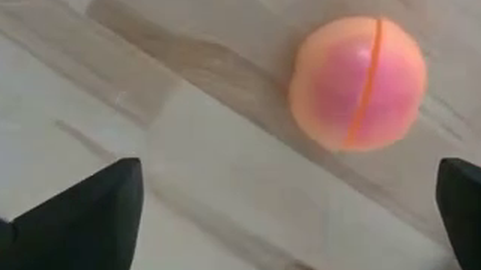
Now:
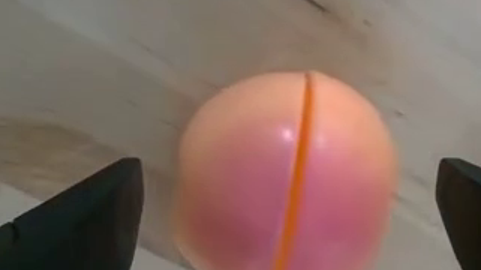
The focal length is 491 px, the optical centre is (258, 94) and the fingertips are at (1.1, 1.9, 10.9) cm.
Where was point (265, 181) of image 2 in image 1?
[352, 72]
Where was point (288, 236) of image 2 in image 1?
[363, 104]
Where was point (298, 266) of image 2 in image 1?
[367, 123]
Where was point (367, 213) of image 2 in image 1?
[407, 101]
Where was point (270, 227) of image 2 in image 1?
[353, 97]
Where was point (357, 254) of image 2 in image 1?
[397, 123]
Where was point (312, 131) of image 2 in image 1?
[381, 46]
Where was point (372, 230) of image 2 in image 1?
[409, 112]
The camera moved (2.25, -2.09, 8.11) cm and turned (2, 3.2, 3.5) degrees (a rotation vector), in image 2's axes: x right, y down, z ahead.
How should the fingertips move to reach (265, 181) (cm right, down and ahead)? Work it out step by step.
Same point in image 1: (352, 72)
Lens distortion: small
Corrected for the turn = (352, 72) rotated by (-2, -3.2, -3.5) degrees = (323, 84)
Shift in y = 84 - 181 = -97 px
Pixels from centre = 84 - 94 = -10 px
Depth = (focal length * move down - pixels from centre * move ahead) / shift = (491 * (-2.09) - (-10) * 8.11) / (-97) = (-1026.19 - (-81.1)) / (-97) = -945.09 / (-97) = 9.7 cm
Right of the camera = (x - centre x) * depth / focal length = (265 - 258) * 9.7 / 491 = 0.1 cm
Down from the camera = (y - centre y) * depth / focal length = (181 - 94) * 9.7 / 491 = 1.7 cm
From the fingertips = (right, down, depth) - fingertips = (0.1, 1.7, 9.7) - (1.1, 1.9, 10.9) = (-1.0, -0.2, -1.2) cm
Would the fingertips close on that exact spot? yes
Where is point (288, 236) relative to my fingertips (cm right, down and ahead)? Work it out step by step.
Same point in image 1: (363, 104)
Lens distortion: small
Corrected for the turn = (363, 104) rotated by (-2, -3.2, -3.5) degrees = (336, 115)
Shift in y = 115 - 236 = -121 px
Pixels from centre = 115 - 94 = 21 px
Depth = (focal length * move down - pixels from centre * move ahead) / shift = (491 * (-2.09) - 21 * 8.11) / (-121) = (-1026.19 - 170.31) / (-121) = -1196.5 / (-121) = 9.9 cm
Right of the camera = (x - centre x) * depth / focal length = (288 - 258) * 9.9 / 491 = 0.6 cm
Down from the camera = (y - centre y) * depth / focal length = (236 - 94) * 9.9 / 491 = 2.9 cm
From the fingertips = (right, down, depth) - fingertips = (0.6, 2.9, 9.9) - (1.1, 1.9, 10.9) = (-0.5, 1.0, -1.0) cm
Would the fingertips close on that exact spot? yes
